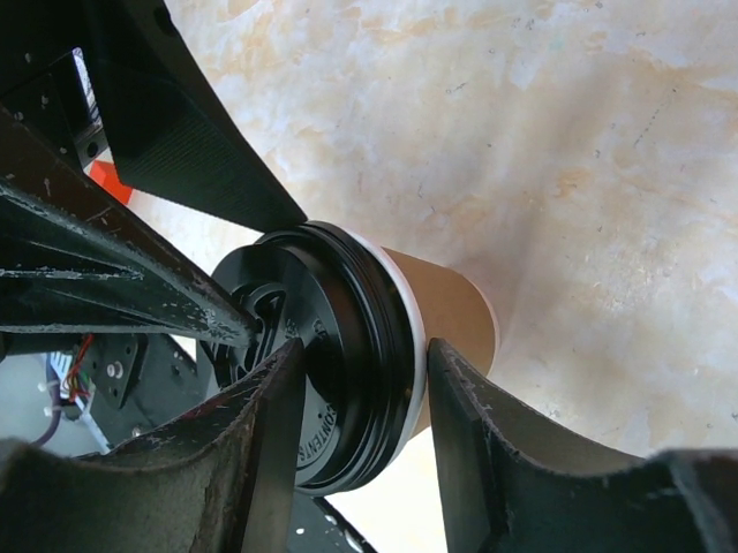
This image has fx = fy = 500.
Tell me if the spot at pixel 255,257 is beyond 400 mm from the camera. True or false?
False.
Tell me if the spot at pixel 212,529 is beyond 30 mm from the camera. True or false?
True.
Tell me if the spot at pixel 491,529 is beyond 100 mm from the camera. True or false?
False.
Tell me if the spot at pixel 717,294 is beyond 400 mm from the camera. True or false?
False.
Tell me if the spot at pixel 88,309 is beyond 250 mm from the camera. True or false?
False.
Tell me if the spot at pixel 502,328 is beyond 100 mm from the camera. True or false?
True.
